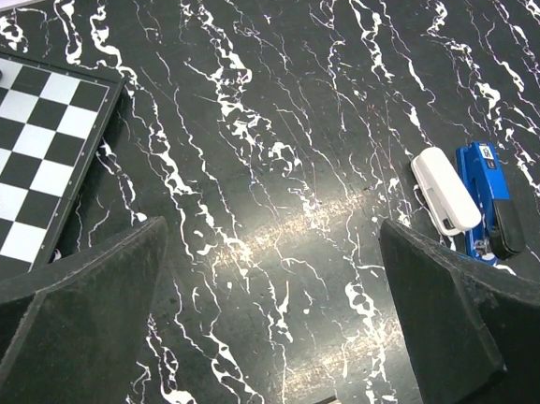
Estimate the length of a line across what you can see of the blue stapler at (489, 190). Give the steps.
Physical size ≈ 14.1 cm
Edge pixels: (484, 142), (496, 256)
Apparent size = √((496 − 484)² + (256 − 142)²) = 115 px
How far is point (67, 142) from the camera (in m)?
0.416
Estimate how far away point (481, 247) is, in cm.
43.4
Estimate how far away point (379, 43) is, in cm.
52.3
